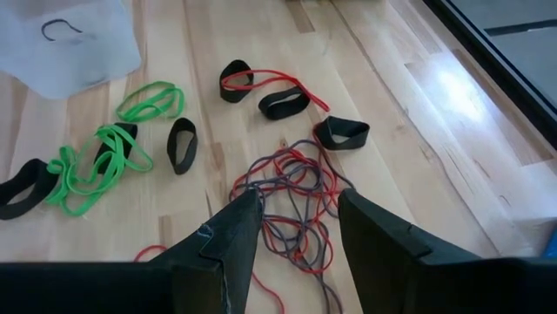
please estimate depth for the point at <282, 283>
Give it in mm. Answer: ~221 mm
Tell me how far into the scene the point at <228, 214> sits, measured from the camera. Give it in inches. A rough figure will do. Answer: ~3 in
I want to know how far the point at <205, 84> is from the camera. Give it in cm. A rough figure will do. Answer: ~32 cm
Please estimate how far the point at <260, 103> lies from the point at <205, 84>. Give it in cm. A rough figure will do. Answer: ~8 cm
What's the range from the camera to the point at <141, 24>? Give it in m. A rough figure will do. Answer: ~0.38 m
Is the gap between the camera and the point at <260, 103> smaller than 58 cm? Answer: yes
